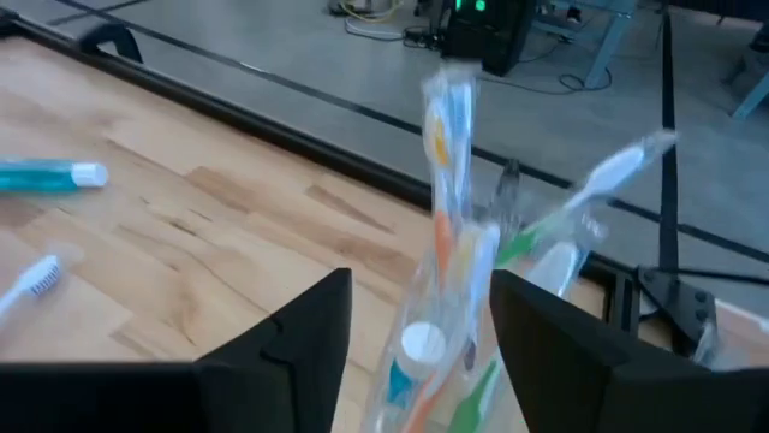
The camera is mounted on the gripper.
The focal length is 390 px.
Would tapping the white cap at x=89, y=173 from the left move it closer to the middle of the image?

Yes

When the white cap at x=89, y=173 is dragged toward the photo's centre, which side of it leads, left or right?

Right

